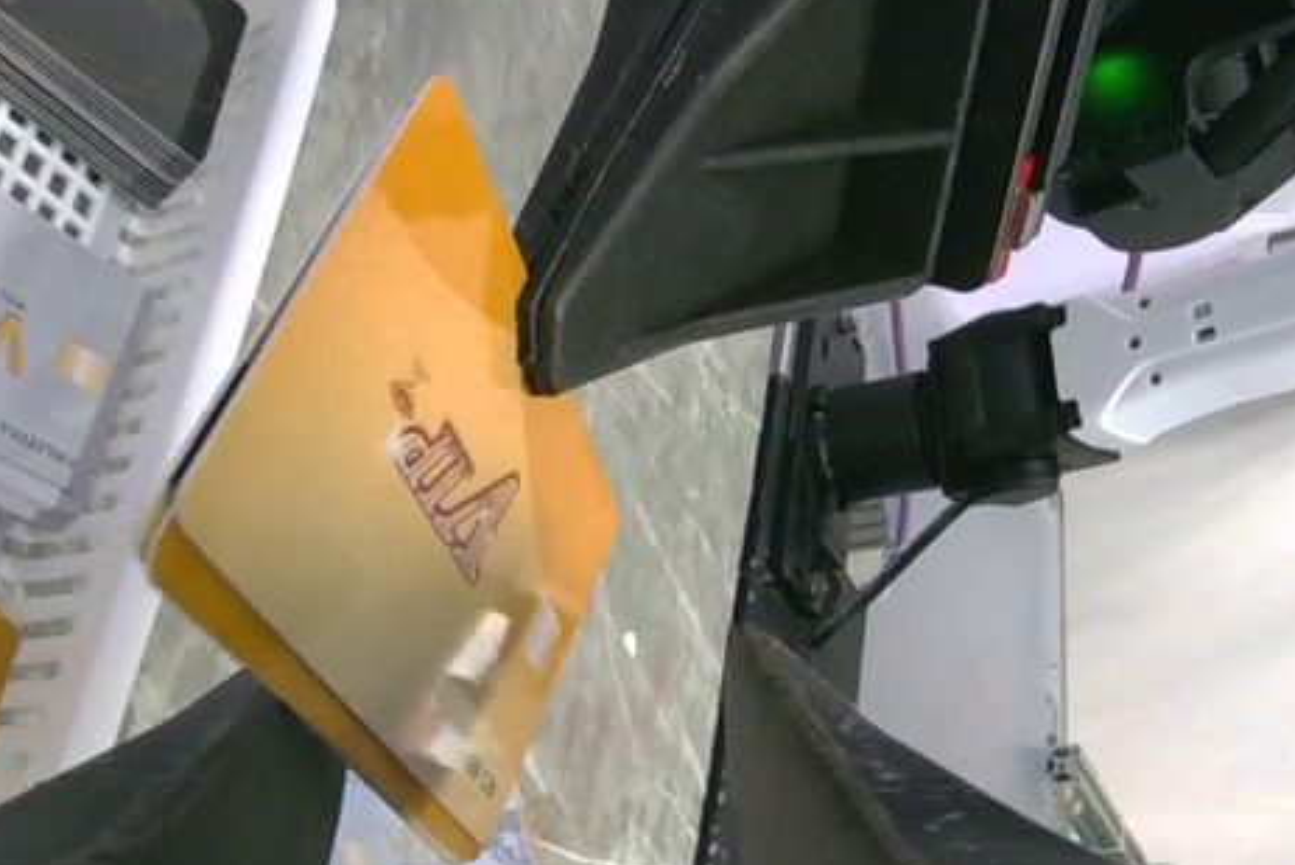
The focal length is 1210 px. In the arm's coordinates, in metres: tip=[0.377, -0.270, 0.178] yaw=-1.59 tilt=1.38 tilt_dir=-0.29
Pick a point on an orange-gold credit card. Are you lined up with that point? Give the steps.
Orange-gold credit card: pixel (384, 530)
Where the gripper would land, going straight down: (517, 653)
Gap right in the picture ≈ -0.033 m
Gap up in the picture ≈ 0.004 m
Picture right, in the arm's axes = (cos(yaw), sin(yaw)) = (cos(-1.59), sin(-1.59)) = (-0.019, -1.000)
Picture up, in the arm's axes = (-sin(yaw), cos(yaw)) = (1.000, -0.019)
Move = gap right × picture right + gap up × picture up = -0.033 × (-0.019, -1.000) + 0.004 × (1.000, -0.019) = (0.005, 0.033) m
Target = tip + move = (0.377, -0.270) + (0.005, 0.033) = (0.382, -0.237) m
Distance to move = √(0.005² + 0.033²) = 0.033 m
Lined up (within 0.02 m)? 0.033 ≥ 0.02, so no
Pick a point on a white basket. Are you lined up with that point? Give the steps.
White basket: pixel (65, 583)
Where the gripper would land, going straight down: (517, 653)
Gap right in the picture ≈ 0.019 m (measured in the arm's xy plane; from this camera angle, the point appears left of the landing spot)
Gap up in the picture ≈ 0.036 m
Picture right, in the arm's axes = (cos(yaw), sin(yaw)) = (cos(-1.59), sin(-1.59)) = (-0.019, -1.000)
Picture up, in the arm's axes = (-sin(yaw), cos(yaw)) = (1.000, -0.019)
Move = gap right × picture right + gap up × picture up = 0.019 × (-0.019, -1.000) + 0.036 × (1.000, -0.019) = (0.036, -0.020) m
Target = tip + move = (0.377, -0.270) + (0.036, -0.020) = (0.413, -0.290) m
Distance to move = √(0.036² + (-0.020)²) = 0.041 m
Lined up (within 0.02 m)? 0.041 ≥ 0.02, so no
